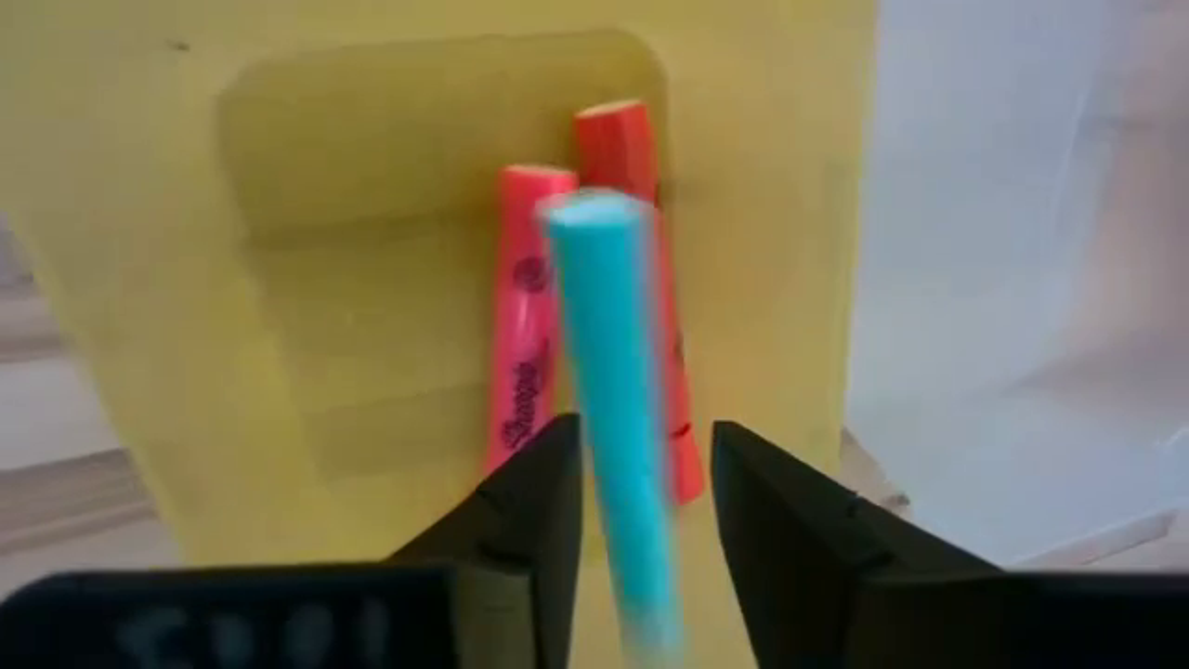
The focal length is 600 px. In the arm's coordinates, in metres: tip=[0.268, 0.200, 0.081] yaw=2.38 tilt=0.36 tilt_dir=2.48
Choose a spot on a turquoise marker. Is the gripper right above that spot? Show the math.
Turquoise marker: at (610, 354)
Spot straight below the gripper: (602, 389)
Offset right in the image ~ 0.002 m
Offset up in the image ~ 0.008 m
Image right, in the arm's axes = (cos(yaw), sin(yaw)) = (cos(2.38), sin(2.38)) = (-0.724, 0.690)
Image up, in the arm's axes = (-sin(yaw), cos(yaw)) = (-0.690, -0.724)
Move = offset right * image right + offset up * image up = 0.002 * (-0.724, 0.690) + 0.008 * (-0.690, -0.724) = (-0.007, -0.004) m
Goal = tip + move = (0.268, 0.200) + (-0.007, -0.004) = (0.261, 0.196) m
Length of the move = sqrt((-0.007)**2 + (-0.004)**2) = 0.008 m
Lined up (within 0.02 m)? 0.008 < 0.02, so yes
